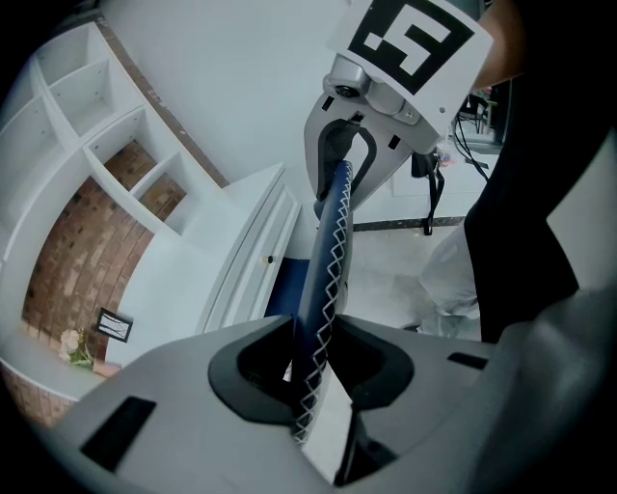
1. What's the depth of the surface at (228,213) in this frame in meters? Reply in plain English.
From the lens, the surface at (228,213) is about 0.381 m away.
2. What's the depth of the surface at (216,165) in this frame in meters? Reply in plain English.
From the lens, the surface at (216,165) is about 0.845 m away.
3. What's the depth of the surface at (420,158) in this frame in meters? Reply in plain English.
From the lens, the surface at (420,158) is about 0.556 m away.
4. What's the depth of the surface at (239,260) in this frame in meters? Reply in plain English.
From the lens, the surface at (239,260) is about 0.291 m away.
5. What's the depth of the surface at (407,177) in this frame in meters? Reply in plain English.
From the lens, the surface at (407,177) is about 0.638 m away.
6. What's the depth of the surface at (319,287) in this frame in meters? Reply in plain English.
From the lens, the surface at (319,287) is about 0.102 m away.
